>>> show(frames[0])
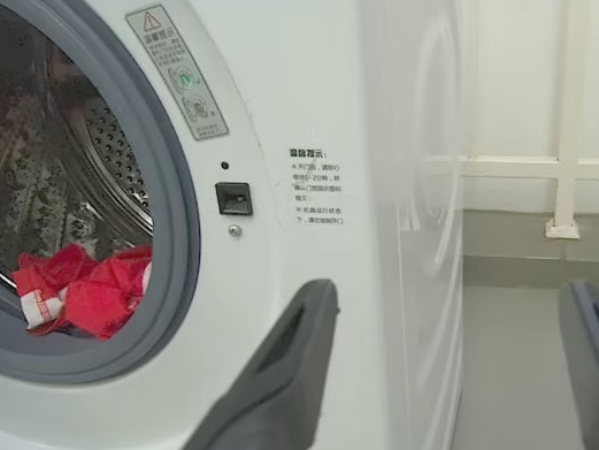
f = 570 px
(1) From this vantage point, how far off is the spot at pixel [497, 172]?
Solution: About 122.4 cm.
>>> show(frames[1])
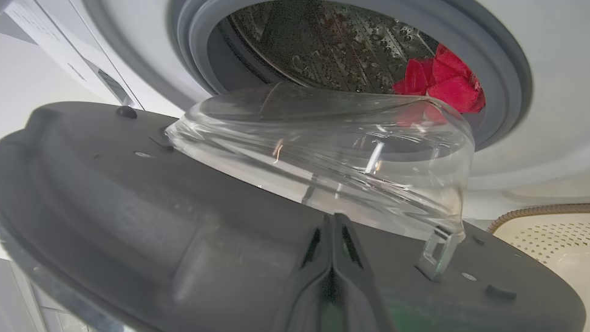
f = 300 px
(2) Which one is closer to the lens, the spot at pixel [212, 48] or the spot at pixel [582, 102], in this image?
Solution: The spot at pixel [582, 102].
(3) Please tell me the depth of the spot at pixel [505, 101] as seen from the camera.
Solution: About 23.3 cm.
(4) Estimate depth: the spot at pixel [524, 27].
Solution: About 16.6 cm.
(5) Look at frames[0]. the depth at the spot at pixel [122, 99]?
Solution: About 38.2 cm.
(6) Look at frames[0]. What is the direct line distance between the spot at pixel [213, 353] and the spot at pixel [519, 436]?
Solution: About 53.7 cm.
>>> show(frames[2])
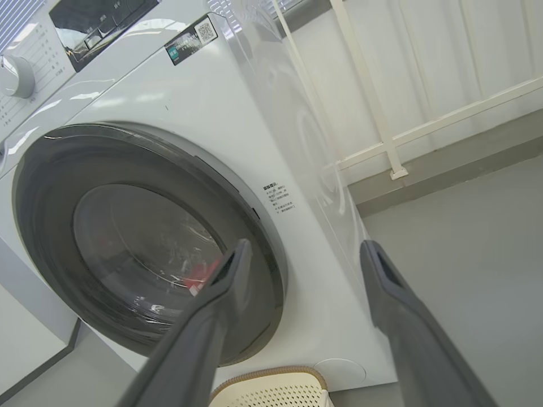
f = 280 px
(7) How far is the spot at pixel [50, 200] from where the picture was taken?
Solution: About 46.5 cm.
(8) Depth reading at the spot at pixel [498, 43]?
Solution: About 104.6 cm.
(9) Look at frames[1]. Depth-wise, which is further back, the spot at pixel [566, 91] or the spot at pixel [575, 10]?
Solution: The spot at pixel [566, 91].
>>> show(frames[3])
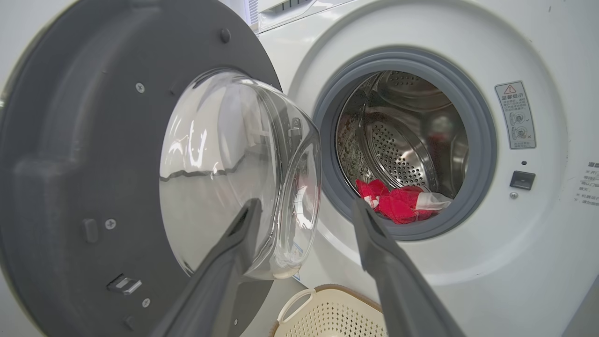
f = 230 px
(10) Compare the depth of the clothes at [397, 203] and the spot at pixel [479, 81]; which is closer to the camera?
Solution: The spot at pixel [479, 81].
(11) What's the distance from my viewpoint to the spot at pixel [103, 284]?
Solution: About 15.2 cm.
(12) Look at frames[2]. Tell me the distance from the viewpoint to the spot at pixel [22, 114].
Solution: About 44.3 cm.
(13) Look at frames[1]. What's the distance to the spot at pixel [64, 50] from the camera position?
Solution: About 39.0 cm.
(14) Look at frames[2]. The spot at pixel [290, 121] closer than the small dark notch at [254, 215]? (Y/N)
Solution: N.
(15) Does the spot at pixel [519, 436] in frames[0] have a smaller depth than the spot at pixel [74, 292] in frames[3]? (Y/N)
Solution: N.
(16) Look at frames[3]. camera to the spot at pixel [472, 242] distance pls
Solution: About 34.3 cm.
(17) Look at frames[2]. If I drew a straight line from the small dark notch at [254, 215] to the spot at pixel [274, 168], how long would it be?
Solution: About 6.8 cm.
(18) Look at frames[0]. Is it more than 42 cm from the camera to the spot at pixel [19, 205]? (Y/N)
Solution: Y.
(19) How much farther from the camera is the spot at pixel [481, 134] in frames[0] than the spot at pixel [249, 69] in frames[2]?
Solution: 88.6 cm.
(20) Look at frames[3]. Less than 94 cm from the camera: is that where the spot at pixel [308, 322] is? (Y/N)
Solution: Y.
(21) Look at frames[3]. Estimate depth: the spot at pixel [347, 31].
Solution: About 37.9 cm.
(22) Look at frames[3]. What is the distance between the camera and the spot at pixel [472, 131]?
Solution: About 30.0 cm.
